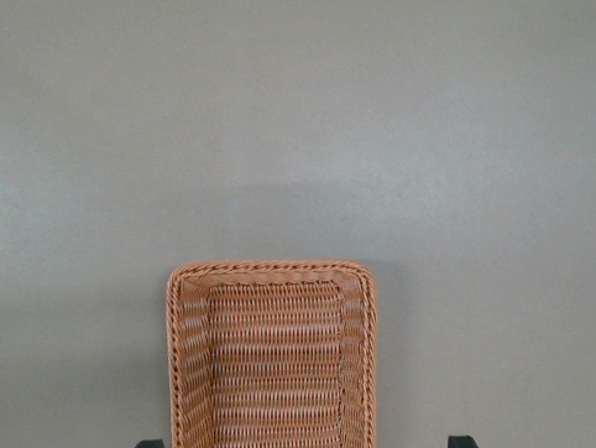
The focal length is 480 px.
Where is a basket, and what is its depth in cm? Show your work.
Location: (271, 338)
Opposite edges: (172, 399), (374, 399)
Size in pixels = 374 − 172 = 202 px
Actual size ≈ 24.1 cm
Depth = focal length × actual size / size in pixels = 480 × 24.1 / 202 = 57.3 cm
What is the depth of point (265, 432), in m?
0.635
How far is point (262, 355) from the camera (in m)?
0.625
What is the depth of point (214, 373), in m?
0.624
